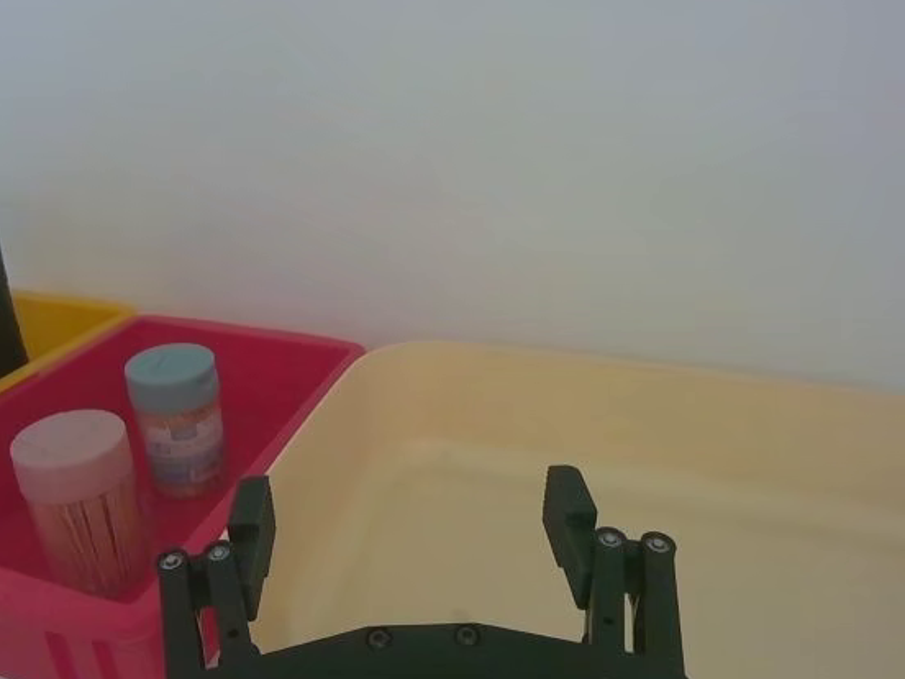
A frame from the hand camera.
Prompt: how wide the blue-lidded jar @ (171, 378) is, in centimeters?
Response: 4.3

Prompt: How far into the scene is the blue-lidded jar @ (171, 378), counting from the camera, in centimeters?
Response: 34.6

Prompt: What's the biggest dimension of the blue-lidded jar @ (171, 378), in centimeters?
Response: 8.9

